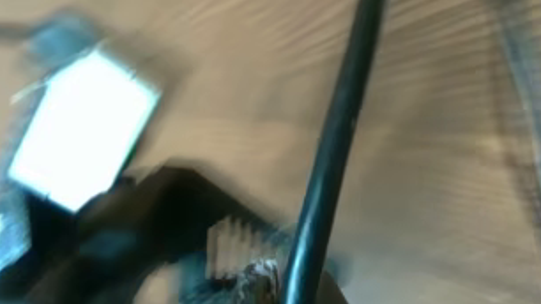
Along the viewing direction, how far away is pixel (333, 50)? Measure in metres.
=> 0.394 m
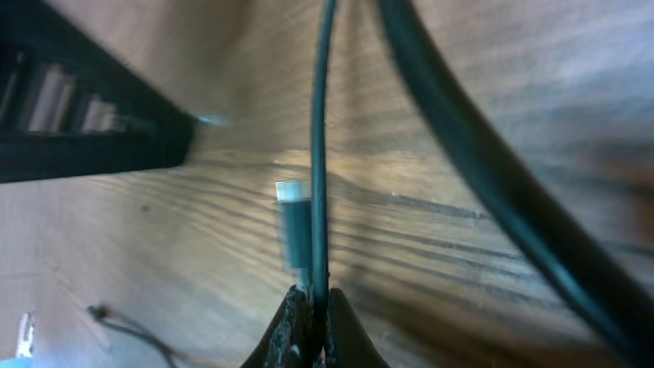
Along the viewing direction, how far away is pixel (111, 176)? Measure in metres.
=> 0.305 m
